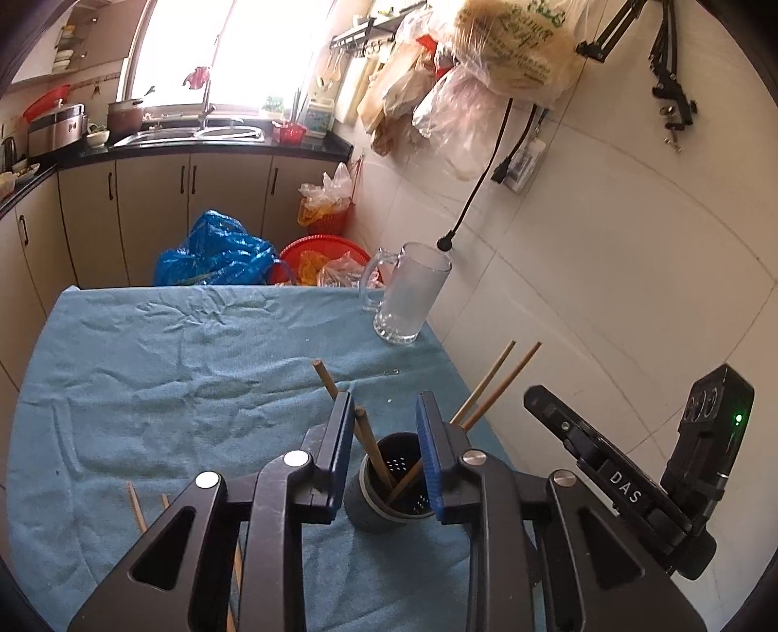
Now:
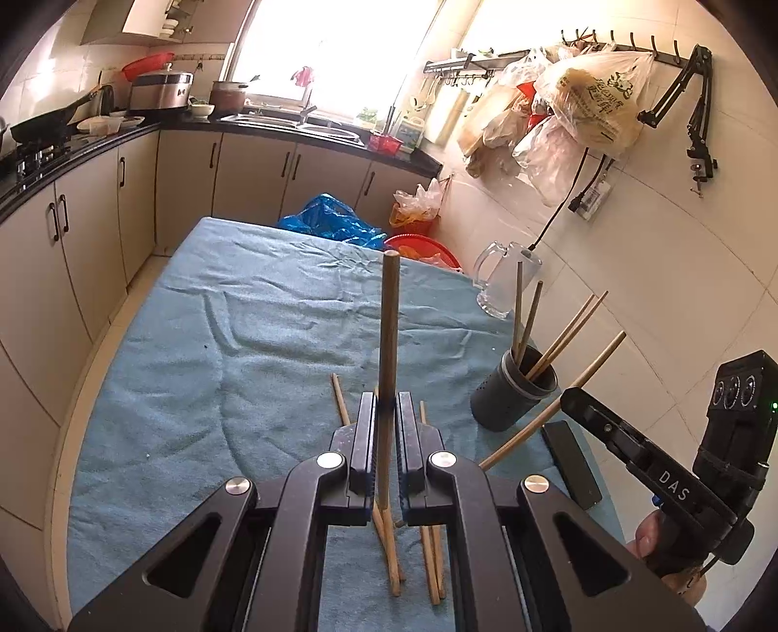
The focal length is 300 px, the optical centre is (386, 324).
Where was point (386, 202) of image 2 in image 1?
[295, 198]
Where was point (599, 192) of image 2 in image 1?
[531, 154]
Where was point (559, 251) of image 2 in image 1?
[486, 236]
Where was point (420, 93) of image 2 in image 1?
[326, 71]
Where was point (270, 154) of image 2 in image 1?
[164, 173]
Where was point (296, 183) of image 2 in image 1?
[197, 197]
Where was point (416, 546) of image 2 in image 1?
out of view
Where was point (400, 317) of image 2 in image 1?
[251, 388]
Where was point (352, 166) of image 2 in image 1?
[253, 166]
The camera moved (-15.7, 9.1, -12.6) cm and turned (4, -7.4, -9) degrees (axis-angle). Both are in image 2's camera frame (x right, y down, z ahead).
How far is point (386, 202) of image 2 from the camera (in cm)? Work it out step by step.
In image 1: (295, 198)
Lens distortion: too large to triangulate
Estimated depth ~ 142.6 cm
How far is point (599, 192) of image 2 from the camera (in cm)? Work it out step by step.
In image 1: (531, 154)
Lens distortion: too large to triangulate
Estimated depth ~ 54.2 cm
